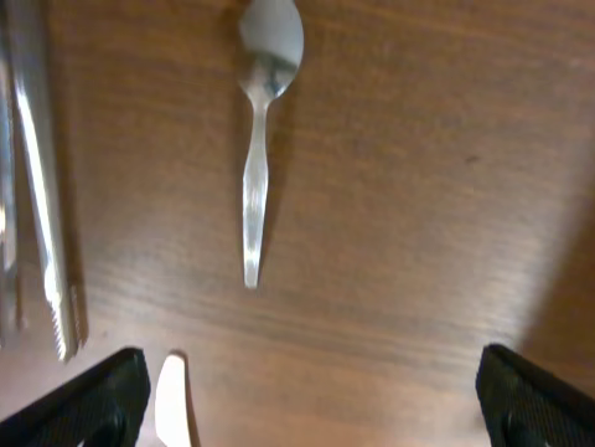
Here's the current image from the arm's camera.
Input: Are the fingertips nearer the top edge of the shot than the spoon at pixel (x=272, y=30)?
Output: No.
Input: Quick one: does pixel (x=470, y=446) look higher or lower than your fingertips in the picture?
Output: Pixel (x=470, y=446) is lower in the picture.
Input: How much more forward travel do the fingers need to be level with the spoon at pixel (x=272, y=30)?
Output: About 4 inches.
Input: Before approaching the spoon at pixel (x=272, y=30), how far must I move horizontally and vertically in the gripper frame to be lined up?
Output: 1 inch to the left, then 3 inches up.
